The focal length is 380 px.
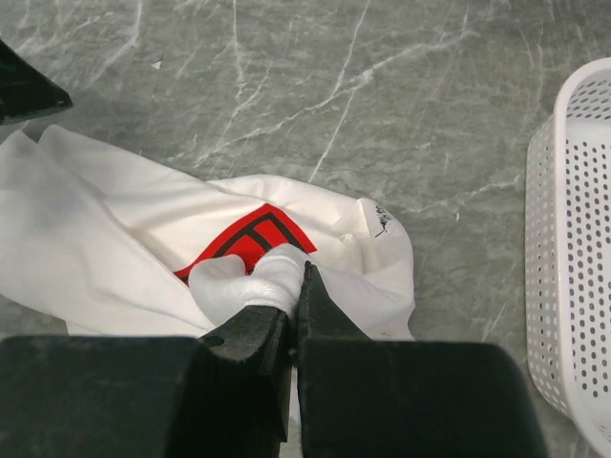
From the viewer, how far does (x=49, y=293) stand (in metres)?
0.352

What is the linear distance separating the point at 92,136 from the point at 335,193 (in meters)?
0.261

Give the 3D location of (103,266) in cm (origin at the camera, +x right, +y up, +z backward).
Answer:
(-18.9, -3.5, -33.5)

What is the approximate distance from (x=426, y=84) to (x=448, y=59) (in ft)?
0.145

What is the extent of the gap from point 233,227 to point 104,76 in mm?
234

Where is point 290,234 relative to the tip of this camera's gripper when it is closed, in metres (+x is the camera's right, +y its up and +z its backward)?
(-0.015, 0.012, -0.188)

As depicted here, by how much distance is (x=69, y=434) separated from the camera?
2.9cm

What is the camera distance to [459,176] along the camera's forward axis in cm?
40.2

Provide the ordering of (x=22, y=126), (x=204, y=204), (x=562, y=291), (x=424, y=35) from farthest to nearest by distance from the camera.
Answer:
(x=424, y=35) > (x=22, y=126) > (x=204, y=204) > (x=562, y=291)

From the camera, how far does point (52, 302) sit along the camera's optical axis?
0.351m

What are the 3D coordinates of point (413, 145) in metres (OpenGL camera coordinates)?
(0.109, 0.089, -0.406)

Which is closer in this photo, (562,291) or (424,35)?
(562,291)

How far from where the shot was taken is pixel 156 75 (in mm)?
407

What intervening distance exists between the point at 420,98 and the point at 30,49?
43.3 centimetres

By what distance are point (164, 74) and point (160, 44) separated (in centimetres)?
3.9

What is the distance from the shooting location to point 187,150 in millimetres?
391

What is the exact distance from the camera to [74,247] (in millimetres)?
345

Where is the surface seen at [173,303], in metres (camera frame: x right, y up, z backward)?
(-0.117, -0.064, -0.314)

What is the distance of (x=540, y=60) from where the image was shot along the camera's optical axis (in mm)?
439

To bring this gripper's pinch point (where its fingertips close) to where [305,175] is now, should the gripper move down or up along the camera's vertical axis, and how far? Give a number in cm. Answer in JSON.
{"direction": "up", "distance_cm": 7.3}

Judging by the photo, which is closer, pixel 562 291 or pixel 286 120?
pixel 562 291

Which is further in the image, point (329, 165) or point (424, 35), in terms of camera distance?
point (424, 35)

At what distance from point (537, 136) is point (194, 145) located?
35.4 cm

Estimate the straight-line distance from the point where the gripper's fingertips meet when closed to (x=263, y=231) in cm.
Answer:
19.1

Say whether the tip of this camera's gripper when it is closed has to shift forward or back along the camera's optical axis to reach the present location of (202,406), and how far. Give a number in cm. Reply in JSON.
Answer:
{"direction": "back", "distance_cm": 11.3}

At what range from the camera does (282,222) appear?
0.344m

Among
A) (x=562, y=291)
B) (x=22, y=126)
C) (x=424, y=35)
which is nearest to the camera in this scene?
(x=562, y=291)
